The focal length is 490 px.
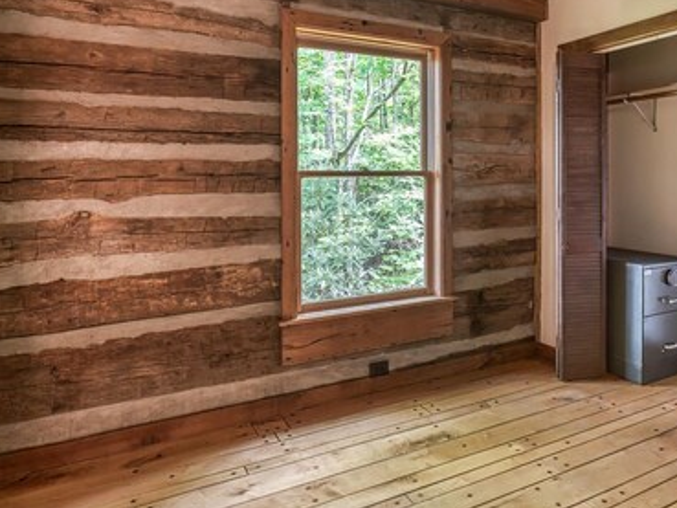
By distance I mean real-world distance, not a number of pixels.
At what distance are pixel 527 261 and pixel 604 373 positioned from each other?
92 centimetres

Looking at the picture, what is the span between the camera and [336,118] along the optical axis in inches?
120

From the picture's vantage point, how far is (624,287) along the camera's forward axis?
134 inches

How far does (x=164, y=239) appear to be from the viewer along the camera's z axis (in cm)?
261

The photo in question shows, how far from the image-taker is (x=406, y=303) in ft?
10.9

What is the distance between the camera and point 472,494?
2.27m

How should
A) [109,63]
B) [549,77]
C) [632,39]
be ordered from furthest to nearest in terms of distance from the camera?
[549,77] → [632,39] → [109,63]

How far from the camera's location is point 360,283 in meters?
3.26

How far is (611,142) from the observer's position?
12.9ft

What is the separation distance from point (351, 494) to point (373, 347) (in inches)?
41.6

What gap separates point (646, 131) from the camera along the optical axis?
12.0 ft

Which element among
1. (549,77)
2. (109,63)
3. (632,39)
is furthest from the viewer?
(549,77)

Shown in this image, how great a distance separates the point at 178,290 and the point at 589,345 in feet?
9.01

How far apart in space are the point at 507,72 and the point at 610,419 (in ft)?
7.79

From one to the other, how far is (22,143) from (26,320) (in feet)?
2.70

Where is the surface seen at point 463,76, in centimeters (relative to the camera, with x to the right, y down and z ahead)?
(88, -126, 333)

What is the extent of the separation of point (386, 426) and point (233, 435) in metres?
0.84

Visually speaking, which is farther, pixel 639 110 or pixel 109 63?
pixel 639 110

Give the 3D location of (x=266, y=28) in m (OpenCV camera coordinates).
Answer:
(-0.41, -1.29, 2.70)

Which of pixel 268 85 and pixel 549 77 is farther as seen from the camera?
pixel 549 77

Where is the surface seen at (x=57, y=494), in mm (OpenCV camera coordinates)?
(-1248, 1054, 2365)

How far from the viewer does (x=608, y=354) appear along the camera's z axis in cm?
357

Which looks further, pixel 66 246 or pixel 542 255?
pixel 542 255
